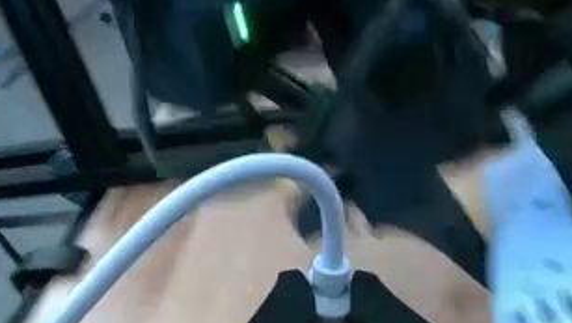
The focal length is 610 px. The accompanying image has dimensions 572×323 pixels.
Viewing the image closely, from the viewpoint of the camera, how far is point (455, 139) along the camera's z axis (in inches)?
8.83

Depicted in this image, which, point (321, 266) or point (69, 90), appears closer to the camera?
point (321, 266)

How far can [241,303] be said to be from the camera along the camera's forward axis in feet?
1.23

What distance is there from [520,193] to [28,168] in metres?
0.45

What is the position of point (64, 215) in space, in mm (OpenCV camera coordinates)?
(-196, 48, 528)

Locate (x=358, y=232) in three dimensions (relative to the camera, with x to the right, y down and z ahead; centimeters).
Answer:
(4.8, 4.8, 40.2)

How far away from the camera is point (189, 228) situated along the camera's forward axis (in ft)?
1.49

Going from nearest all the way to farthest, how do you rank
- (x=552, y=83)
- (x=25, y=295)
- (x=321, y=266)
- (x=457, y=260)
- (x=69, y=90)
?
1. (x=321, y=266)
2. (x=552, y=83)
3. (x=457, y=260)
4. (x=25, y=295)
5. (x=69, y=90)

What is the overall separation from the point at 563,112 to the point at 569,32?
0.105ft

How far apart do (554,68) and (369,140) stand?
8.8cm

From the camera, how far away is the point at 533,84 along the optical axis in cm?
25.4

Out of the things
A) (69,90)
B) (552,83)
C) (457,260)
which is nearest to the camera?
(552,83)

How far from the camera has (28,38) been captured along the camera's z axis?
0.46 metres

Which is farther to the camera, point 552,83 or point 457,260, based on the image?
point 457,260

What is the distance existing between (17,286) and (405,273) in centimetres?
29.0

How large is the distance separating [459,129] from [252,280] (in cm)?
20.6

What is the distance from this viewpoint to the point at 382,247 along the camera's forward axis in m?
0.38

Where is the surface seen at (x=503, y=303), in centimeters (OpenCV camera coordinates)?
(9.4, 6.1, 25.8)

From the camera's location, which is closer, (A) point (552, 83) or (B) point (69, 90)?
(A) point (552, 83)

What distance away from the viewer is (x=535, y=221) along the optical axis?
282 mm

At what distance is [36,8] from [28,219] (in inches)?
7.78

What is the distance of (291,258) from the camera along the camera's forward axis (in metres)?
0.40

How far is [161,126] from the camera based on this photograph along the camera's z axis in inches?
22.33
